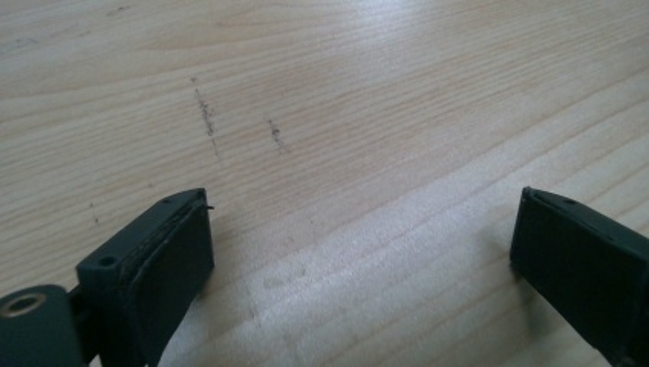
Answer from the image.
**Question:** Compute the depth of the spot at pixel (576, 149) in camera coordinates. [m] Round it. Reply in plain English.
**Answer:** The distance from the camera to the spot at pixel (576, 149) is 0.11m.

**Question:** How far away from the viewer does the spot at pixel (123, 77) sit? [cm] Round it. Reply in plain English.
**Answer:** The distance from the camera to the spot at pixel (123, 77) is 13cm.

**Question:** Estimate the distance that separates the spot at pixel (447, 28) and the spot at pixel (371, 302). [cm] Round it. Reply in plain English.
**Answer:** The distance separating the spot at pixel (447, 28) and the spot at pixel (371, 302) is roughly 12cm.

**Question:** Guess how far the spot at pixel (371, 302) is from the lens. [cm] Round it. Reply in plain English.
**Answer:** Along the camera's viewing axis, the spot at pixel (371, 302) is 9cm out.

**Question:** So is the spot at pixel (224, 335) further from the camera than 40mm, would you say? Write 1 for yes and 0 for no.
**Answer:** 1

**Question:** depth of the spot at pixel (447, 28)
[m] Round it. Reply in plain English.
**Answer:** Seen from the camera, the spot at pixel (447, 28) lies at a depth of 0.14m.

